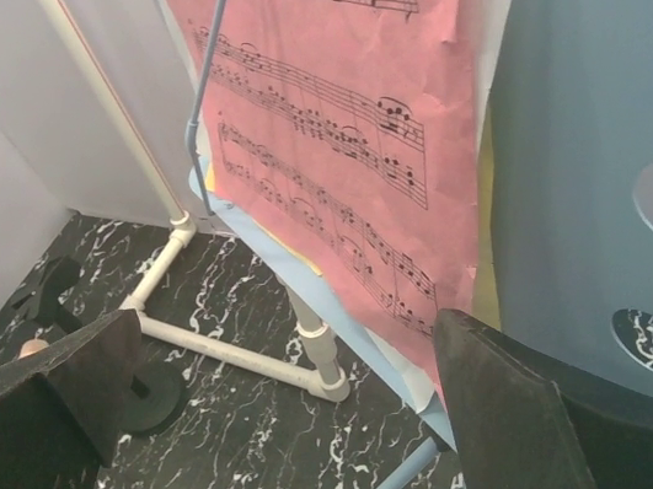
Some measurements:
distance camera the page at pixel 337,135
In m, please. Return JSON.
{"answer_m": 0.174}
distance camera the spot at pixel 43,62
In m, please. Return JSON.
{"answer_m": 0.723}
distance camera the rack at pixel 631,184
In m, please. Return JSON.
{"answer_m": 0.113}
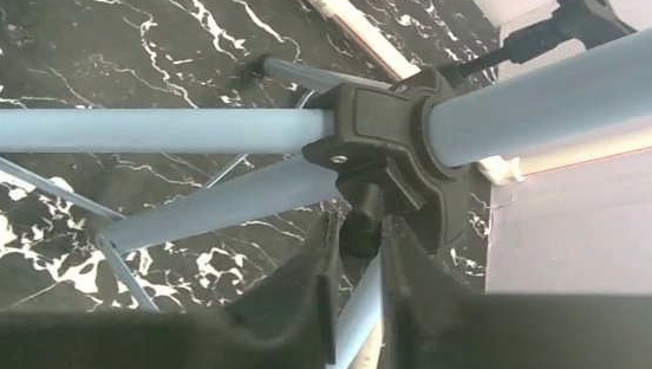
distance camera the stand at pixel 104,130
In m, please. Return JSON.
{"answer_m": 0.154}
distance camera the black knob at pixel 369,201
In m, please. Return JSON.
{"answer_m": 0.144}
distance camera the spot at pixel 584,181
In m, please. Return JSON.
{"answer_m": 0.633}
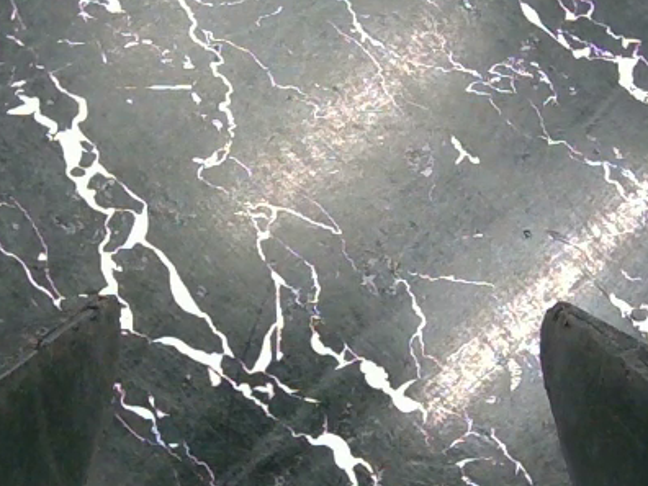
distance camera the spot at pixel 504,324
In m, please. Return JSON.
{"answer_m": 0.297}
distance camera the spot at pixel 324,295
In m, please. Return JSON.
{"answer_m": 0.298}
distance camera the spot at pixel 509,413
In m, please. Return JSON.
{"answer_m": 0.295}
